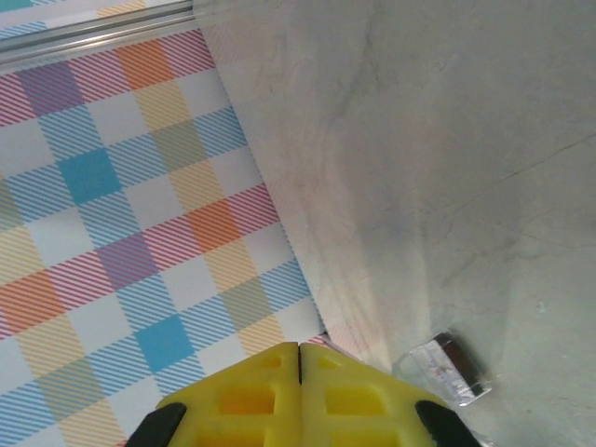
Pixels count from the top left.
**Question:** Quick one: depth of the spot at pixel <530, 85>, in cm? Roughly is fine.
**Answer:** Roughly 19 centimetres.

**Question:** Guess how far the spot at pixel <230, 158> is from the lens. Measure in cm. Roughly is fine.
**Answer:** I'd estimate 76 centimetres.

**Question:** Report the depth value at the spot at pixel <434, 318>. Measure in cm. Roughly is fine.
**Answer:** Approximately 36 centimetres.

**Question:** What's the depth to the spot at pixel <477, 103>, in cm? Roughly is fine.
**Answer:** Estimated at 22 centimetres.

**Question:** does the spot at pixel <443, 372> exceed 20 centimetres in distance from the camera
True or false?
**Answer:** true

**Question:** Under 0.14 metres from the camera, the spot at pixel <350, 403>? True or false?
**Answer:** true

